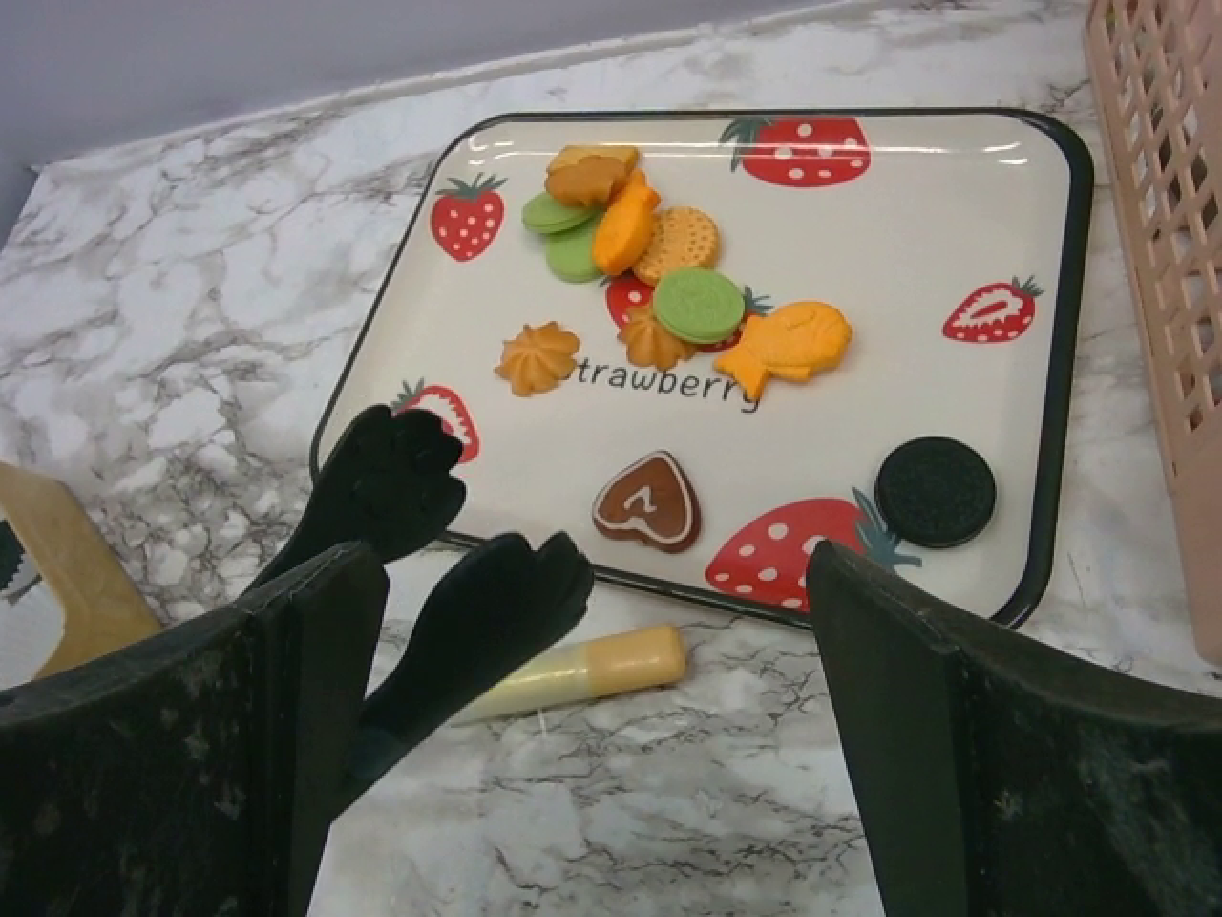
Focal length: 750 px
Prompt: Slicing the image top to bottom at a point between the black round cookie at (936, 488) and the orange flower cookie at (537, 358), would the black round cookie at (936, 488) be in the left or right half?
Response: Right.

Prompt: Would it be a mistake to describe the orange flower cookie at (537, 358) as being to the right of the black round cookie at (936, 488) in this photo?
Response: Yes.

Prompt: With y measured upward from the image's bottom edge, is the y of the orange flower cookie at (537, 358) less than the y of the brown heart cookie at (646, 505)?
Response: No.

